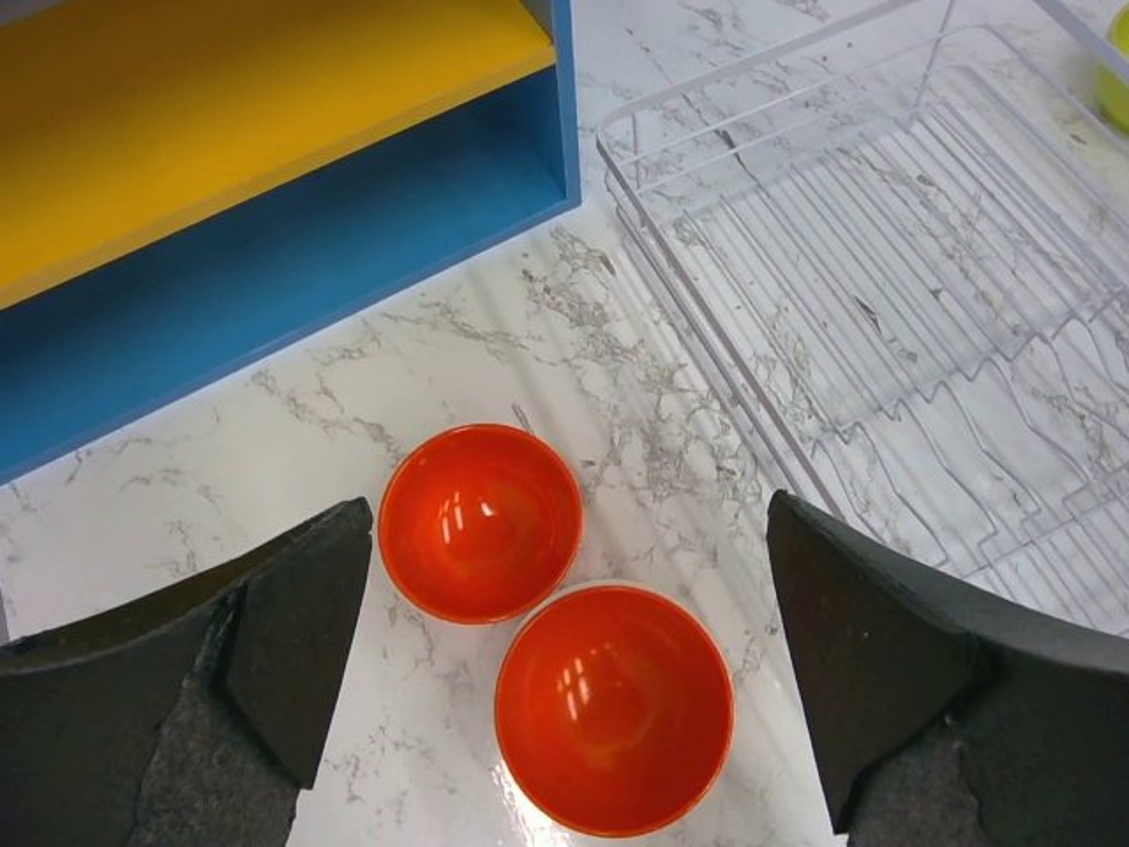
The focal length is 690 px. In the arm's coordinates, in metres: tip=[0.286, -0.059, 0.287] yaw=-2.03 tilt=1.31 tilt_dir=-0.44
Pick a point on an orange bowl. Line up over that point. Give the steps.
Orange bowl: at (613, 697)
Going straight down, the gripper lands at: (605, 649)
Error right in the picture ≈ 0.003 m
Error up in the picture ≈ -0.023 m
Picture right, in the arm's axes = (cos(yaw), sin(yaw)) = (cos(-2.03), sin(-2.03)) = (-0.443, -0.896)
Picture up, in the arm's axes = (-sin(yaw), cos(yaw)) = (0.896, -0.443)
Move = error right × picture right + error up × picture up = 0.003 × (-0.443, -0.896) + (-0.023) × (0.896, -0.443) = (-0.022, 0.008) m
Target = tip + move = (0.286, -0.059) + (-0.022, 0.008) = (0.264, -0.051) m
Length of the move = √((-0.022)² + 0.008²) = 0.023 m
Lined up before moving (within 0.02 m)? 0.023 ≥ 0.02, so no
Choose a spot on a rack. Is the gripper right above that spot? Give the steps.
Rack: at (884, 242)
Going straight down, the gripper lands at: (605, 649)
Error right in the picture ≈ 0.207 m
Error up in the picture ≈ 0.284 m
Picture right, in the arm's axes = (cos(yaw), sin(yaw)) = (cos(-2.03), sin(-2.03)) = (-0.443, -0.896)
Picture up, in the arm's axes = (-sin(yaw), cos(yaw)) = (0.896, -0.443)
Move = error right × picture right + error up × picture up = 0.207 × (-0.443, -0.896) + 0.284 × (0.896, -0.443) = (0.163, -0.311) m
Target = tip + move = (0.286, -0.059) + (0.163, -0.311) = (0.449, -0.370) m
Length of the move = √(0.163² + (-0.311)²) = 0.351 m
Lined up (within 0.02 m)? 0.351 ≥ 0.02, so no
